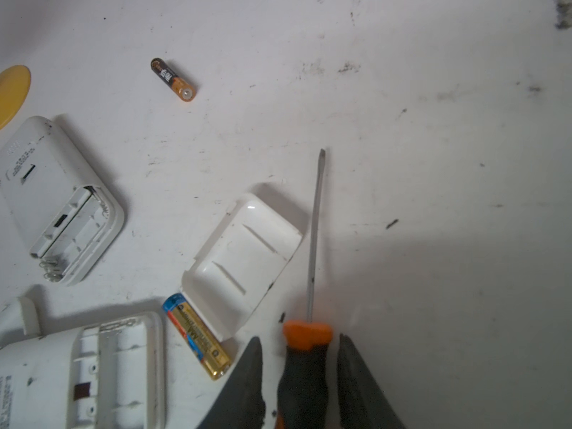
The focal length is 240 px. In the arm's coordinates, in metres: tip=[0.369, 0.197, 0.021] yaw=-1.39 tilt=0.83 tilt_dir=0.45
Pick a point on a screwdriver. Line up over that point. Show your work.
Screwdriver: at (302, 388)
Going straight down, the gripper lands at: (297, 348)
Error right in the picture ≈ 0.003 m
Error up in the picture ≈ -0.012 m
Picture right, in the arm's axes = (cos(yaw), sin(yaw)) = (cos(-1.39), sin(-1.39)) = (0.180, -0.984)
Picture up, in the arm's axes = (-sin(yaw), cos(yaw)) = (0.984, 0.180)
Move = error right × picture right + error up × picture up = 0.003 × (0.180, -0.984) + (-0.012) × (0.984, 0.180) = (-0.011, -0.005) m
Goal = tip + move = (0.369, 0.197) + (-0.011, -0.005) = (0.358, 0.192) m
Length of the move = √((-0.011)² + (-0.005)²) = 0.012 m
Lined up before the move (within 0.02 m)? 0.012 < 0.02, so yes
